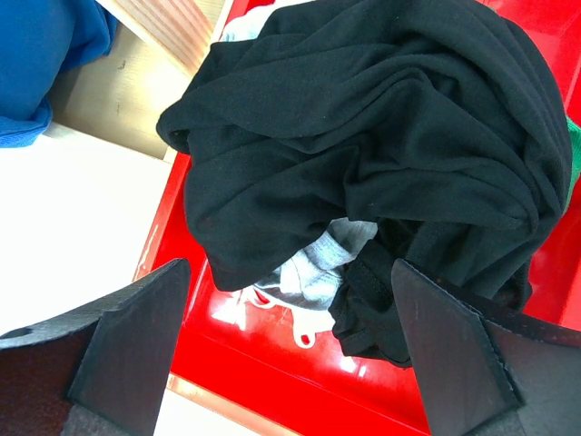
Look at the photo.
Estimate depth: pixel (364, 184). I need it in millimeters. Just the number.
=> 195
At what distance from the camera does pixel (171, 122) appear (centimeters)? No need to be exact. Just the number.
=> 23
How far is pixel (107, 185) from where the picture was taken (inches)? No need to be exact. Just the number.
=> 15
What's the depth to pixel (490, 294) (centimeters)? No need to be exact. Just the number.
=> 20
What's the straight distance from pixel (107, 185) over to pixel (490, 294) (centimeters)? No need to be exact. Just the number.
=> 36
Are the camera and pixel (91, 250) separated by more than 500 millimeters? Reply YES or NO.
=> NO
